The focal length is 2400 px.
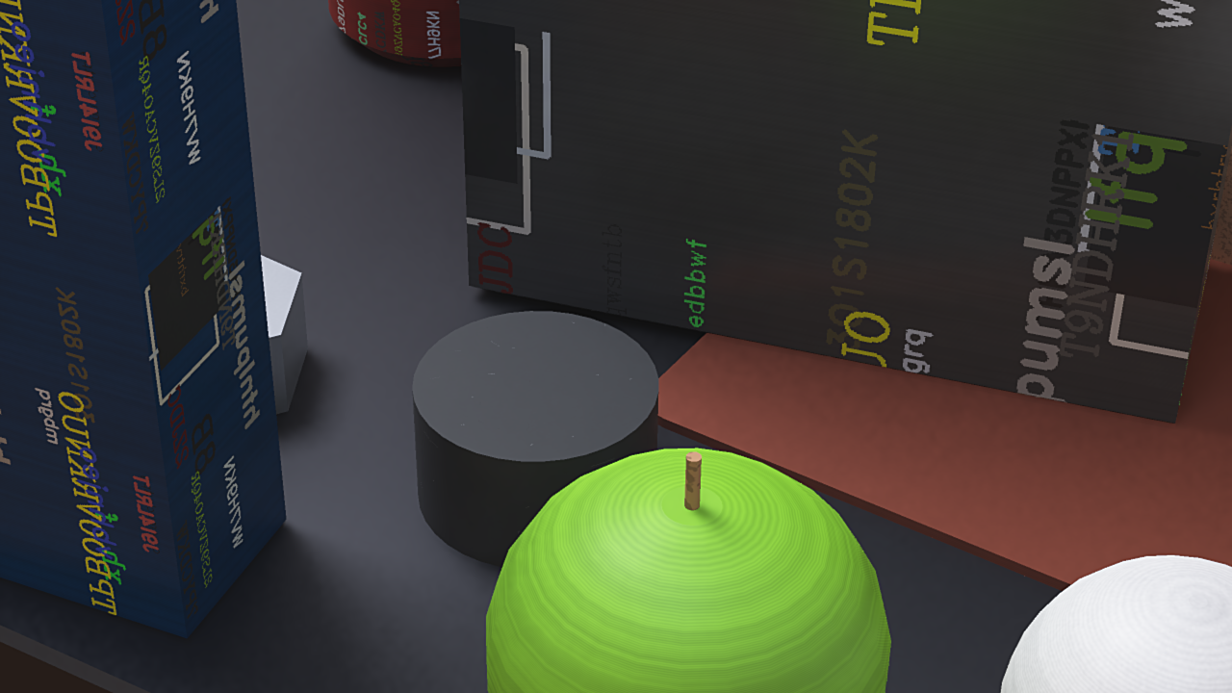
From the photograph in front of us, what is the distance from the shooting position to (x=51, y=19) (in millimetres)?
377

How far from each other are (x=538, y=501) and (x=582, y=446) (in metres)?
0.014

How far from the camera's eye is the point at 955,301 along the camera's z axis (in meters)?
0.501

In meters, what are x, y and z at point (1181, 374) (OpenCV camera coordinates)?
(0.116, 0.006, 0.494)

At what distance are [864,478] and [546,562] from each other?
11.7cm

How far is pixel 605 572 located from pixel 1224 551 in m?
0.151

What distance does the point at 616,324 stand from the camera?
0.534 meters

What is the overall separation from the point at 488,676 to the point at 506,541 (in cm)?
6.6

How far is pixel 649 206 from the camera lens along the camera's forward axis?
20.14 inches

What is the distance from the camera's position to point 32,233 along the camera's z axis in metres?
0.406

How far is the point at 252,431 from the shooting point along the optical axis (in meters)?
0.455

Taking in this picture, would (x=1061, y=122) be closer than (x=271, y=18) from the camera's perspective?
Yes

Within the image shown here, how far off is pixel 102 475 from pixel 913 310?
0.174 metres

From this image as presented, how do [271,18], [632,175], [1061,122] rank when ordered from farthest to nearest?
[271,18], [632,175], [1061,122]

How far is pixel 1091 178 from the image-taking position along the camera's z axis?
0.474m

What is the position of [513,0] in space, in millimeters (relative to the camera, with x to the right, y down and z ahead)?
(-21, -71, 492)

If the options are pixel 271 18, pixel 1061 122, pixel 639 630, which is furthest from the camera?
pixel 271 18

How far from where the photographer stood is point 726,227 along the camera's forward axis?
20.02 inches

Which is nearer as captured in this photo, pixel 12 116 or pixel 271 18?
pixel 12 116

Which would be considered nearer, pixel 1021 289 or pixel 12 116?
pixel 12 116

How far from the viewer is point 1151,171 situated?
1.540 feet

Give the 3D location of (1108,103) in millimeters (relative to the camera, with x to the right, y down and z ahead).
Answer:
(95, -47, 464)
